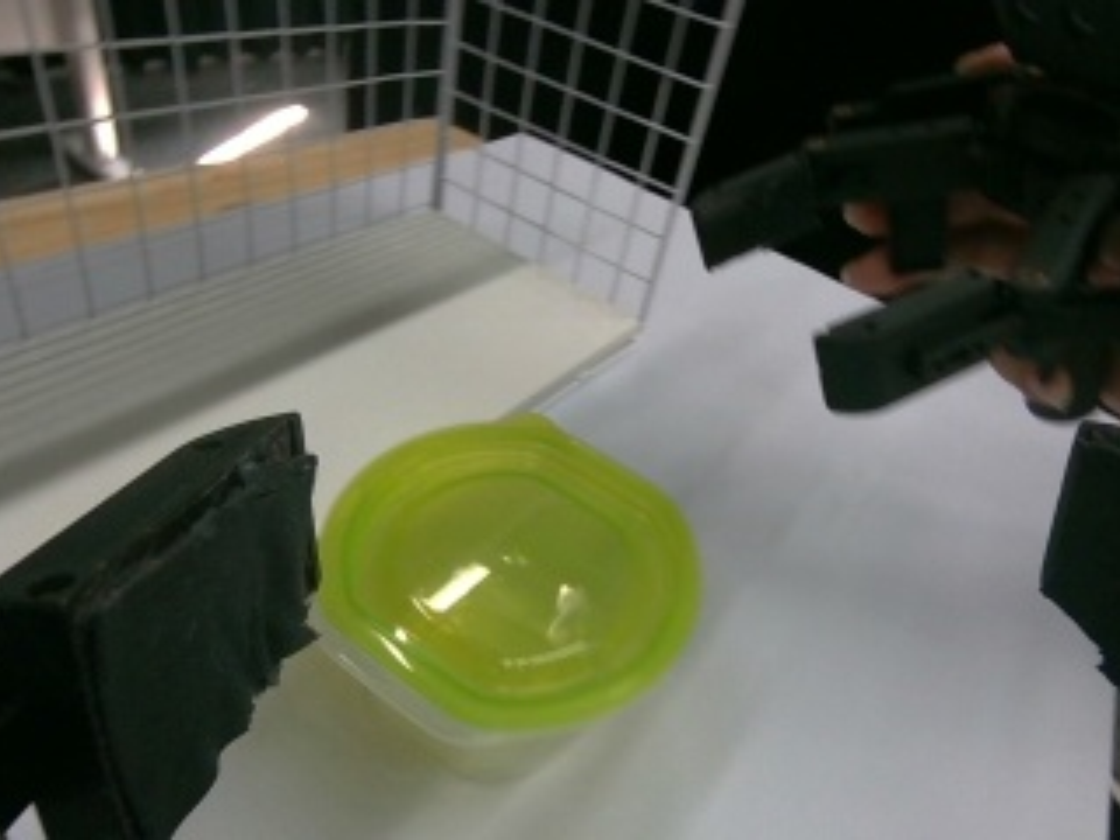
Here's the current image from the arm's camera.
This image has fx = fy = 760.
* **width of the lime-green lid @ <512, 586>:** 10 centimetres
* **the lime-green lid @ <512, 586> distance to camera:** 21 centimetres
